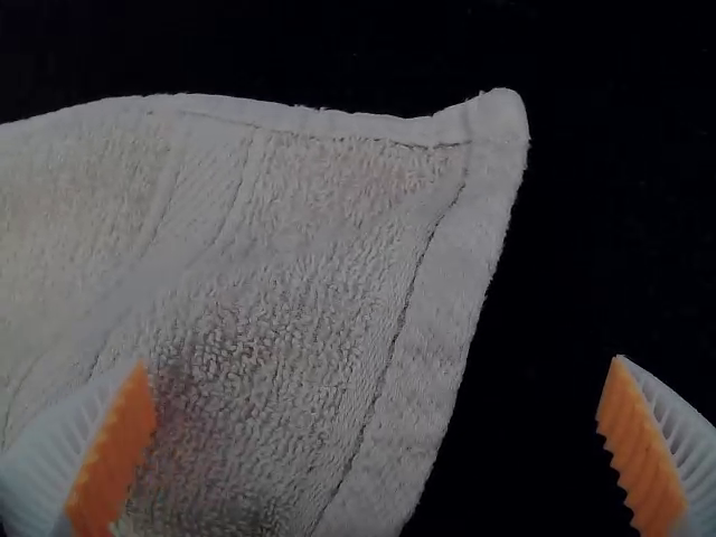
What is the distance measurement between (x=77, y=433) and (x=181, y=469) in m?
0.026

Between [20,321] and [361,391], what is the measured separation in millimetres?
103

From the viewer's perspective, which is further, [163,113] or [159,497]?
[163,113]

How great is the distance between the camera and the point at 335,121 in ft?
0.474

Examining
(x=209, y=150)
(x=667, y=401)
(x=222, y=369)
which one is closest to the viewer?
(x=667, y=401)

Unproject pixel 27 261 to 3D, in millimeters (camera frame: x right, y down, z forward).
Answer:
(-98, -5, 154)

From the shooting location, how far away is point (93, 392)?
0.106m

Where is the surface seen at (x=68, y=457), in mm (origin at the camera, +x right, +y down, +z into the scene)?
(-51, 31, 91)

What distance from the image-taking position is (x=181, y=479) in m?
0.114

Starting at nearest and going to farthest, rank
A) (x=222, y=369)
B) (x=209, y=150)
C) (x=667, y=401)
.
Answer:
(x=667, y=401)
(x=222, y=369)
(x=209, y=150)

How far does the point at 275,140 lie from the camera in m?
0.145

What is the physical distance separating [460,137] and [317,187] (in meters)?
0.034

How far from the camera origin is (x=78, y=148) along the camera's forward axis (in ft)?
0.507

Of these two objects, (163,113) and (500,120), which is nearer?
(500,120)

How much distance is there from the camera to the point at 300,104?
0.501ft

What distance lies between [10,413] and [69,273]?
1.67 inches

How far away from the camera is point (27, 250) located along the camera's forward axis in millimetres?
155

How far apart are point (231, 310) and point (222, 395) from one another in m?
0.018

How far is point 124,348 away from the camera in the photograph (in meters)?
0.129

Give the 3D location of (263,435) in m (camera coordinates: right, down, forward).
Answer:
(-0.020, 0.030, 0.114)

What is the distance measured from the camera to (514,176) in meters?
0.119

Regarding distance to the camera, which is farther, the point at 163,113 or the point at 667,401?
the point at 163,113
